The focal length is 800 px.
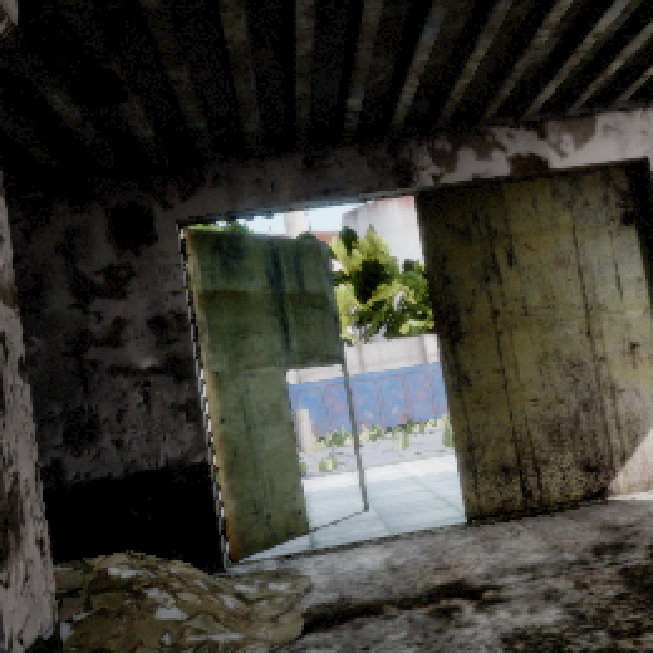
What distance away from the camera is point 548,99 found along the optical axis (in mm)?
9140

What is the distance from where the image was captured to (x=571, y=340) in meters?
9.37

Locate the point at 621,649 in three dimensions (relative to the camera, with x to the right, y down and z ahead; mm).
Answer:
(1726, 1877, 4556)

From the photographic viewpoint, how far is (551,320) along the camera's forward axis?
938 centimetres

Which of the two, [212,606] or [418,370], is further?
[418,370]

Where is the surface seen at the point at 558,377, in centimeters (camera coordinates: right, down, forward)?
(277, 61, 933)

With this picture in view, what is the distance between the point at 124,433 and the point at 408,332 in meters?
35.7

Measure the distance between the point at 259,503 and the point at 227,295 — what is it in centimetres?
251

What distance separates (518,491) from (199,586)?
4.07 meters

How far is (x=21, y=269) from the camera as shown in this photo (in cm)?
895

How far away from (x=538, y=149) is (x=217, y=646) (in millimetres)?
6446

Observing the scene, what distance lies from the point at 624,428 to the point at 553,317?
1547mm

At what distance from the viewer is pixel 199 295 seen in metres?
9.38

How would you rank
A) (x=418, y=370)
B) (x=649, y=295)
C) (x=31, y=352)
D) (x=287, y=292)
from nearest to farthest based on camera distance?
(x=31, y=352)
(x=649, y=295)
(x=287, y=292)
(x=418, y=370)

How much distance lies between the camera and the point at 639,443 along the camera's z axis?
928cm

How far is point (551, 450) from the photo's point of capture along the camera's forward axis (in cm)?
925

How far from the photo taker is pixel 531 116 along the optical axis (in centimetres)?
916

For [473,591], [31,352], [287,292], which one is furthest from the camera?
[287,292]

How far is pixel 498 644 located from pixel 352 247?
35196 millimetres

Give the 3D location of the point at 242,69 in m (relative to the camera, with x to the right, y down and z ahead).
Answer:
(-0.68, -2.14, 6.78)

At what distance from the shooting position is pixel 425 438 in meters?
24.3

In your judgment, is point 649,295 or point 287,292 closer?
point 649,295

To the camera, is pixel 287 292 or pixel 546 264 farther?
pixel 287 292
